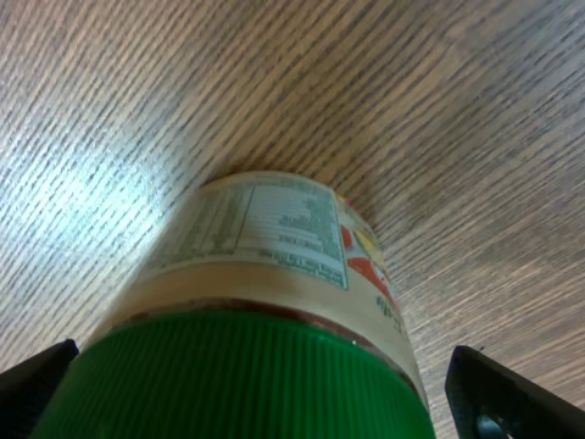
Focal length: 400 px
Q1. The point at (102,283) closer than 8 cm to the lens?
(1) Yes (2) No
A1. 2

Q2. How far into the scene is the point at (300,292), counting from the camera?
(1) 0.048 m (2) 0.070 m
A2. 2

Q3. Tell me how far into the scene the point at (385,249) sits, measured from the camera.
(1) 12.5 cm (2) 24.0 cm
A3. 1

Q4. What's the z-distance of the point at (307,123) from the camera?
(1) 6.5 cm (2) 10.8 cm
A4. 2

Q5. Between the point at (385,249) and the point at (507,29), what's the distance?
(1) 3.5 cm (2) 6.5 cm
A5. 2

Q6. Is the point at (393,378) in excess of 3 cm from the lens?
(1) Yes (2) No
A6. 1

